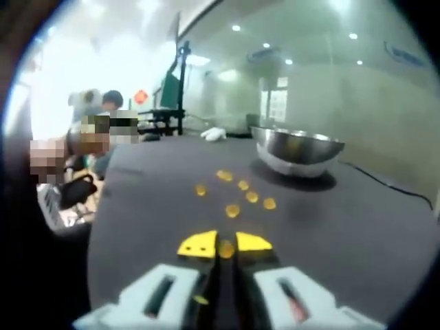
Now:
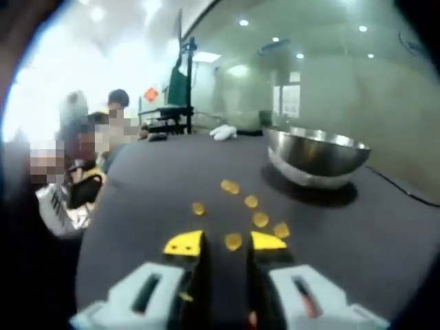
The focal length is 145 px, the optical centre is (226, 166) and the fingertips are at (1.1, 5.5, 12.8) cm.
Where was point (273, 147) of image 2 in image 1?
[261, 142]
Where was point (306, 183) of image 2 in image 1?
[288, 171]
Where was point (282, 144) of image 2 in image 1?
[269, 140]
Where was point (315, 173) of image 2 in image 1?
[295, 162]
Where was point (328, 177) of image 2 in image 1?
[306, 165]
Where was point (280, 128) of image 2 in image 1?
[267, 127]
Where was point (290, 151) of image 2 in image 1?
[275, 145]
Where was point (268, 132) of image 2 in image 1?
[256, 130]
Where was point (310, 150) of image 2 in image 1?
[292, 144]
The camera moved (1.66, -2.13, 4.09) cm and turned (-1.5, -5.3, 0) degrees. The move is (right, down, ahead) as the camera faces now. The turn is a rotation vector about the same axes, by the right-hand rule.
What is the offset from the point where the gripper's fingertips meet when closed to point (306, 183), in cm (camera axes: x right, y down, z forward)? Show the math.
In image 1: (288, 171)
Lens distortion: too large to triangulate
Depth ~ 18.5 cm
Right of the camera ~ 11.5 cm
Down from the camera ~ 2.5 cm
Offset = (right, down, depth) - fingertips = (11.5, 2.5, 18.5) - (1.1, 5.5, 12.8) = (10.4, -3.0, 5.7) cm
Between the fingers? no
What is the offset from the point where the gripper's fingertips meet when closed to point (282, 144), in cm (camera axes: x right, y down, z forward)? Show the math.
In image 1: (269, 140)
Lens distortion: small
Corrected for the turn = (269, 140) rotated by (1.5, 5.3, 0) degrees = (284, 135)
Parallax in y = 135 - 144 = -9 px, too small to triangulate
Depth ~ 17.8 cm
Right of the camera ~ 7.4 cm
Down from the camera ~ -2.8 cm
Offset = (right, down, depth) - fingertips = (7.4, -2.8, 17.8) - (1.1, 5.5, 12.8) = (6.3, -8.3, 5.0) cm
Between the fingers? no
